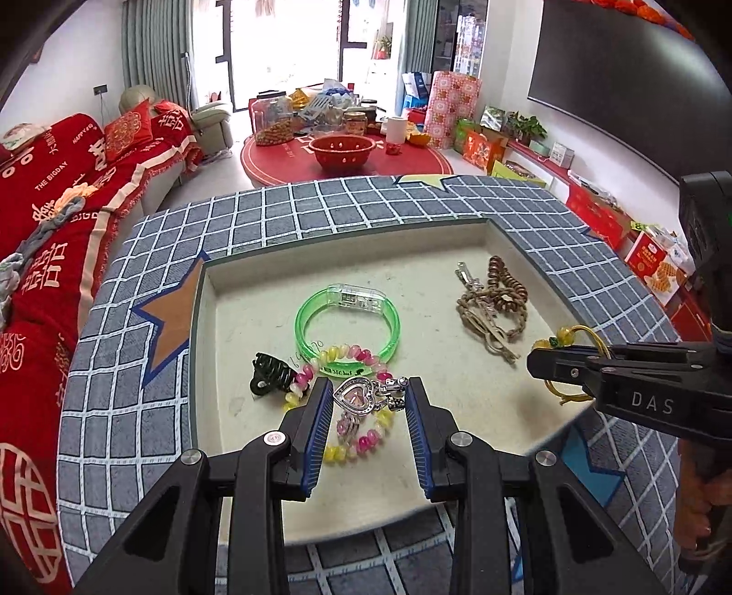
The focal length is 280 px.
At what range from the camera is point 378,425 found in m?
0.157

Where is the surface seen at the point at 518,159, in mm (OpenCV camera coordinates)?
(1149, -1187, 1718)

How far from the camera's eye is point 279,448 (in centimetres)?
7.2

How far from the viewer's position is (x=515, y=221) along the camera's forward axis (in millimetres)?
352

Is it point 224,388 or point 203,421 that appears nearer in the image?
point 203,421

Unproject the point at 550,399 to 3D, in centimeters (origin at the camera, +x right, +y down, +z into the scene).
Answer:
(14.0, 6.6, 17.8)

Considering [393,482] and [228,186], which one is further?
[228,186]

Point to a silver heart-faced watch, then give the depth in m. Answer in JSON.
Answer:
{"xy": [354, 396], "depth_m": 0.125}

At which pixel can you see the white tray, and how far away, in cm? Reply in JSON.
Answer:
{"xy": [228, 330], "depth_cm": 20.6}

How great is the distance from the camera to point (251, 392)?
0.545 feet

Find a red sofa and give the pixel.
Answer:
[67,263]

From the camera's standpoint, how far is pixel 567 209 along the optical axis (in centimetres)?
40.6

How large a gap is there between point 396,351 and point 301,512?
0.127 m

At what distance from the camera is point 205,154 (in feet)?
5.756

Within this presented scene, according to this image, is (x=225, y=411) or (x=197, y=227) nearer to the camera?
(x=225, y=411)

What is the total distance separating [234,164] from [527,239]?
2255mm

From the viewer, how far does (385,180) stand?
40.0cm

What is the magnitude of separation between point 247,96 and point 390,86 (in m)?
2.213

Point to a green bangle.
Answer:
(347, 320)

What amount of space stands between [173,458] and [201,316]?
0.106 m

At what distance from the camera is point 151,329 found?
202 millimetres
